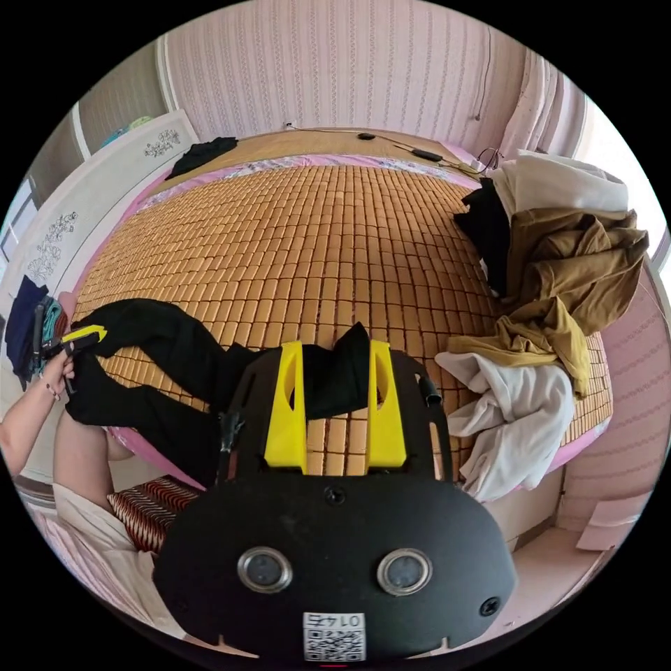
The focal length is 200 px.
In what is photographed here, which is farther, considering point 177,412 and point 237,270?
point 237,270

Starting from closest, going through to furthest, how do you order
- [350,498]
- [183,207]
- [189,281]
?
[350,498]
[189,281]
[183,207]

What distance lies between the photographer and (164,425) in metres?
0.240

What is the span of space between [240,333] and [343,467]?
259mm

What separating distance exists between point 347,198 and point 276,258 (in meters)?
0.295

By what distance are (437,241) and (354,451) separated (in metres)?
0.473

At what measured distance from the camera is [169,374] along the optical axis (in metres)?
0.276

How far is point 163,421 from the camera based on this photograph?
0.242 m

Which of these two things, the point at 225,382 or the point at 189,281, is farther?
the point at 189,281

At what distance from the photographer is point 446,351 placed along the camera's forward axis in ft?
0.937

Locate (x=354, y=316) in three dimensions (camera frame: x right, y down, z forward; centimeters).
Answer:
(3.4, -4.4, 31.6)

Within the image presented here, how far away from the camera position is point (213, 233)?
43.6 centimetres

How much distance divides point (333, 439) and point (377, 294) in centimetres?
24.0

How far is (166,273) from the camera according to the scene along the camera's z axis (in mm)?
385

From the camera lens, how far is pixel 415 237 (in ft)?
1.315

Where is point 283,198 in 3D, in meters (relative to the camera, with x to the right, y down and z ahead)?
(-0.148, -0.432, 0.484)

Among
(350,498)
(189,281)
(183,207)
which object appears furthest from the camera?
(183,207)

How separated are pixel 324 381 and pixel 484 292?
37.5 centimetres

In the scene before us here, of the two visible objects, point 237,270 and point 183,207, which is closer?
point 237,270

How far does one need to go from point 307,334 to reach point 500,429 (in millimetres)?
310

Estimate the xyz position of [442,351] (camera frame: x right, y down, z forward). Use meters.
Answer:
(0.175, 0.014, 0.286)

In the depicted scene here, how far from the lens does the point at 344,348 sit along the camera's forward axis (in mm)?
279

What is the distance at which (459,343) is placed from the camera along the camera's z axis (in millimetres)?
237
